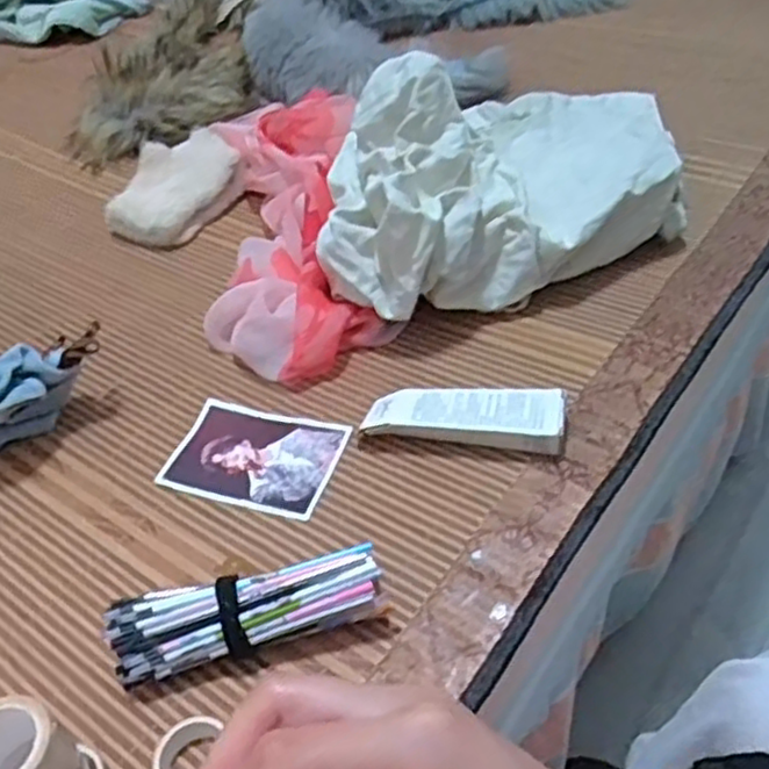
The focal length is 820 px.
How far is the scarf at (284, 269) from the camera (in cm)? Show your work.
Endpoints: (305, 97), (303, 386)
Real size ≈ 23.5 cm
Size in pixels = sqrt((305 - 303)^2 + (386 - 97)^2) = 289 px
Depth = focal length * real size / size in pixels = 820 * 23.5 / 289 = 66.7 cm
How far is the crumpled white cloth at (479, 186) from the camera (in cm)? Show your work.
Endpoints: (328, 186), (680, 186)
Real size ≈ 26.1 cm
Size in pixels = 680 - 328 = 352 px
Depth = focal length * real size / size in pixels = 820 * 26.1 / 352 = 60.8 cm
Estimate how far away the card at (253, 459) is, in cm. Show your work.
Endpoints: (177, 445), (330, 479)
Real size ≈ 9.9 cm
Size in pixels = sqrt((330 - 177)^2 + (479 - 445)^2) = 157 px
Depth = focal length * real size / size in pixels = 820 * 9.9 / 157 = 51.7 cm
